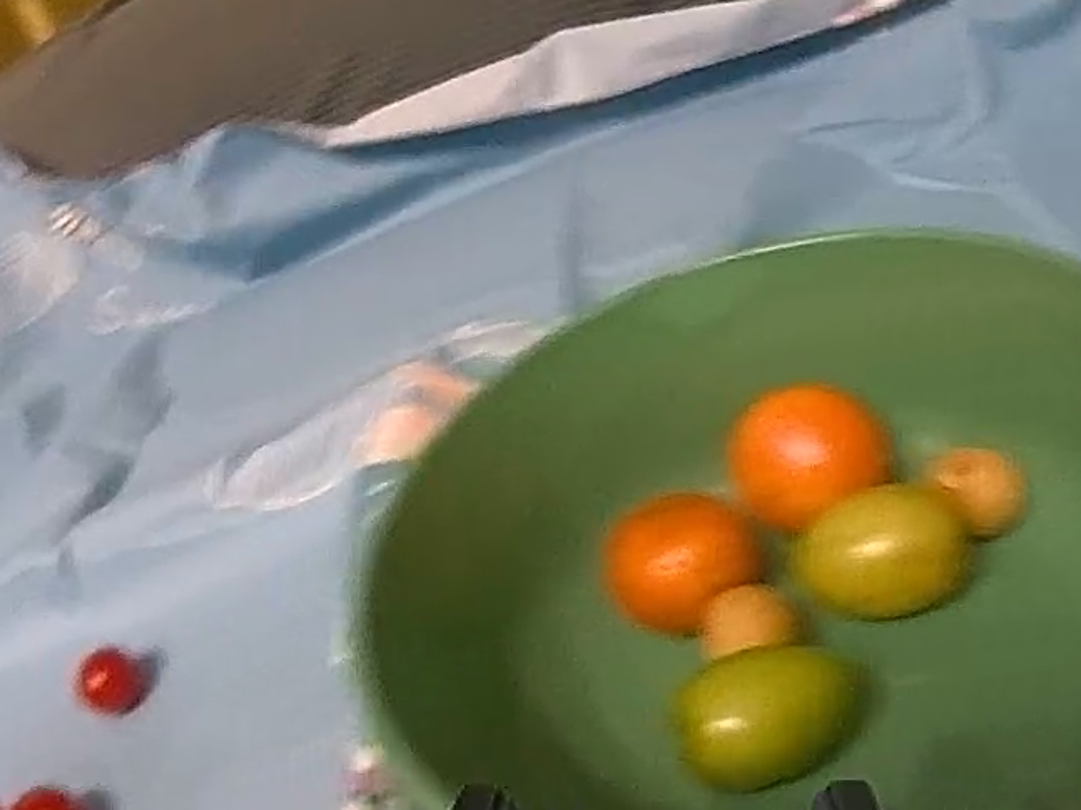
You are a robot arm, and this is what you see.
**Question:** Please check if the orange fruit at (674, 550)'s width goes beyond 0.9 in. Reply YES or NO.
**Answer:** YES

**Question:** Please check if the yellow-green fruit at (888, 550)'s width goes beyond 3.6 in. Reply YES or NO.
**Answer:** NO

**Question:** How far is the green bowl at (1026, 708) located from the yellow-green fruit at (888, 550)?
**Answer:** I'd say 2.2 in.

